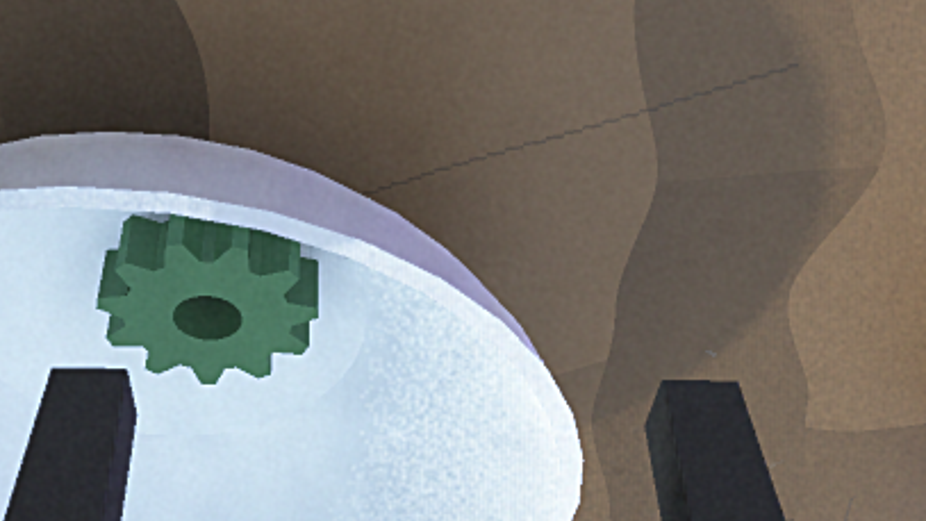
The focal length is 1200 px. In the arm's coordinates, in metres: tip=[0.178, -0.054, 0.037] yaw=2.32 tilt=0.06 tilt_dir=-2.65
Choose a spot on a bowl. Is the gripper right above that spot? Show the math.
Bowl: pixel (230, 483)
Going straight down, the gripper lands at: (387, 266)
Gap right in the picture ≈ -0.024 m
Gap up in the picture ≈ -0.086 m
Picture right, in the arm's axes = (cos(yaw), sin(yaw)) = (cos(2.32), sin(2.32)) = (-0.681, 0.732)
Picture up, in the arm's axes = (-sin(yaw), cos(yaw)) = (-0.732, -0.681)
Move = gap right × picture right + gap up × picture up = -0.024 × (-0.681, 0.732) + (-0.086) × (-0.732, -0.681) = (0.079, 0.041) m
Goal = tip + move = (0.178, -0.054) + (0.079, 0.041) = (0.257, -0.013) m
Length of the move = √(0.079² + 0.041²) = 0.089 m
Lined up (within 0.02 m)? 0.089 ≥ 0.02, so no
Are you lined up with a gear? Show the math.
Gear: pixel (208, 324)
Going straight down, the gripper lands at: (387, 266)
Gap right in the picture ≈ -0.025 m
Gap up in the picture ≈ -0.040 m
Picture right, in the arm's axes = (cos(yaw), sin(yaw)) = (cos(2.32), sin(2.32)) = (-0.681, 0.732)
Picture up, in the arm's axes = (-sin(yaw), cos(yaw)) = (-0.732, -0.681)
Move = gap right × picture right + gap up × picture up = -0.025 × (-0.681, 0.732) + (-0.040) × (-0.732, -0.681) = (0.046, 0.009) m
Goal = tip + move = (0.178, -0.054) + (0.046, 0.009) = (0.224, -0.045) m
Length of the move = √(0.046² + 0.009²) = 0.047 m
Lined up (within 0.02 m)? 0.047 ≥ 0.02, so no
